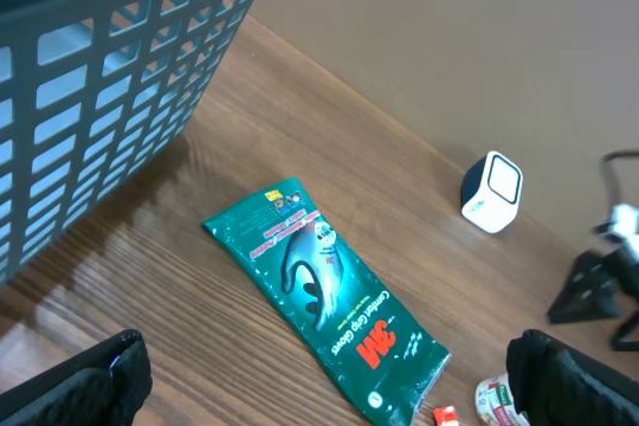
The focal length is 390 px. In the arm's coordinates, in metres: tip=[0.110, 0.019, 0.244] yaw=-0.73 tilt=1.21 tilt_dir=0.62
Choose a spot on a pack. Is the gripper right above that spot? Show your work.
Pack: pixel (382, 359)
Spot straight below the gripper: below the image
Error right in the image ~ 0.207 m
Error up in the image ~ 0.107 m
Image right, in the arm's axes = (cos(yaw), sin(yaw)) = (cos(-0.73), sin(-0.73)) = (0.745, -0.667)
Image up, in the arm's axes = (-sin(yaw), cos(yaw)) = (0.667, 0.745)
Move = error right * image right + error up * image up = 0.207 * (0.745, -0.667) + 0.107 * (0.667, 0.745) = (0.226, -0.058) m
Goal = tip + move = (0.110, 0.019) + (0.226, -0.058) = (0.336, -0.039) m
Length of the move = sqrt(0.226**2 + (-0.058)**2) = 0.233 m
Lined up (within 0.02 m)? 0.233 >= 0.02, so no
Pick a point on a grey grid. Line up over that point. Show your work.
Grey grid: pixel (43, 191)
Spot straight below the gripper: below the image
Error right in the image ~ -0.115 m
Error up in the image ~ 0.121 m
Image right, in the arm's axes = (cos(yaw), sin(yaw)) = (cos(-0.73), sin(-0.73)) = (0.745, -0.667)
Image up, in the arm's axes = (-sin(yaw), cos(yaw)) = (0.667, 0.745)
Move = error right * image right + error up * image up = -0.115 * (0.745, -0.667) + 0.121 * (0.667, 0.745) = (-0.005, 0.167) m
Goal = tip + move = (0.110, 0.019) + (-0.005, 0.167) = (0.105, 0.186) m
Length of the move = sqrt((-0.005)**2 + 0.167**2) = 0.167 m
Already lined up (within 0.02 m)? 0.167 >= 0.02, so no
